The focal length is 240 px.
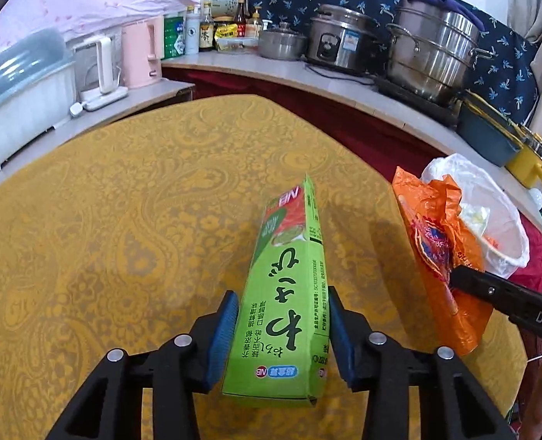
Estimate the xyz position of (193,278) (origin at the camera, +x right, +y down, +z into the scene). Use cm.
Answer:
(-6.0, 4.4, 17.2)

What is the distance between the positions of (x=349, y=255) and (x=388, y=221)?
76 mm

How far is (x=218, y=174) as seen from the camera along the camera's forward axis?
10.21 inches

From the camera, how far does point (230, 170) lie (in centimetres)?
26.5

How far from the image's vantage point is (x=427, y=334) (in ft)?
0.50

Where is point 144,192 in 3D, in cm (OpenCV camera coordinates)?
(-13.5, -3.0, 22.9)

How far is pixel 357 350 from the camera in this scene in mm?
69

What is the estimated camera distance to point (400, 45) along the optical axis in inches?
18.22

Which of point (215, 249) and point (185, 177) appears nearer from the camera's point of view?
point (215, 249)

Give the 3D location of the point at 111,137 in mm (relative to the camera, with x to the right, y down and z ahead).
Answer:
(-266, -141, 315)

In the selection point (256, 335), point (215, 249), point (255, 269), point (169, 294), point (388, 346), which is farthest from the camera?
point (215, 249)

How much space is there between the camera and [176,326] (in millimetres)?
145

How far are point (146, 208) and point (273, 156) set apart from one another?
166mm

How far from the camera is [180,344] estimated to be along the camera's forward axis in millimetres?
72

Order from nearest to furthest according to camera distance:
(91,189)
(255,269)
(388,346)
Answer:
1. (388,346)
2. (255,269)
3. (91,189)

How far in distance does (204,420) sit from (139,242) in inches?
5.96

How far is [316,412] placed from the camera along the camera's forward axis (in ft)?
0.37

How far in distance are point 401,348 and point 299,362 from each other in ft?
0.13

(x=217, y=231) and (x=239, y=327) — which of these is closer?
(x=239, y=327)

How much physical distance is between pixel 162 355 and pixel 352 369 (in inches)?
2.53

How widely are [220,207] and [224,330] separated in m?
0.15

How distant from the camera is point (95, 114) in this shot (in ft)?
1.50

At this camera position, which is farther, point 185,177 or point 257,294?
point 185,177
